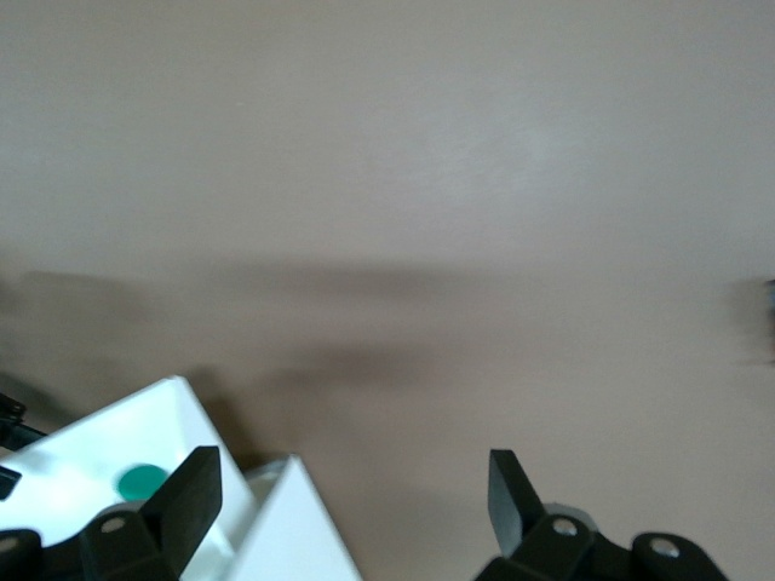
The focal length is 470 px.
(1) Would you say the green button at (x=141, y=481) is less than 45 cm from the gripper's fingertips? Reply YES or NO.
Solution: YES
